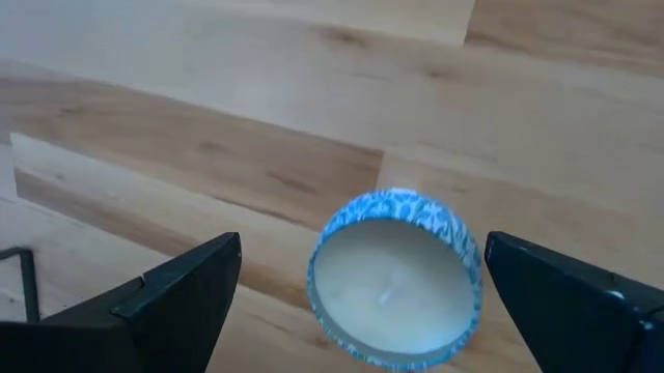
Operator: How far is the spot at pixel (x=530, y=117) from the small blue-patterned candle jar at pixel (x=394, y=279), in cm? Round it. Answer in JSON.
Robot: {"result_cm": 8}
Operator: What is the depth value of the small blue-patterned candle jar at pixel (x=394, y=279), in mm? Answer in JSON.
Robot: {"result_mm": 110}
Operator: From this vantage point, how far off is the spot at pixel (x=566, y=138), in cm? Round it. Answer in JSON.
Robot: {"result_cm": 12}
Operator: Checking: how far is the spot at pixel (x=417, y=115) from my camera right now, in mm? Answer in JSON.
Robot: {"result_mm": 132}
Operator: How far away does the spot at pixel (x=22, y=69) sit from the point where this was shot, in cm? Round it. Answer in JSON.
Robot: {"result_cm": 19}
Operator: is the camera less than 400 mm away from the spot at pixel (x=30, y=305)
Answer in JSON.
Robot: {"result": true}
